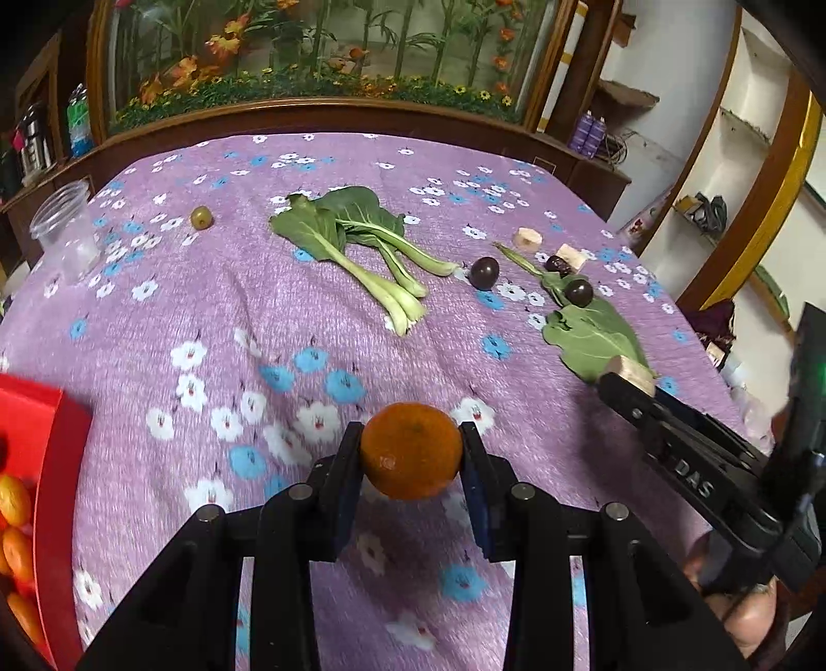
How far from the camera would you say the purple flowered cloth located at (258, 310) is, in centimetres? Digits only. 19.8
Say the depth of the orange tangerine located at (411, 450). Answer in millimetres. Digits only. 96
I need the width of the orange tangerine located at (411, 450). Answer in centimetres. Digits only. 3.4
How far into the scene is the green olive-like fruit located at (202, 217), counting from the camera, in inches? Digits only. 9.3
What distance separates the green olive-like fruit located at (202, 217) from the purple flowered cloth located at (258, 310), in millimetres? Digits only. 143
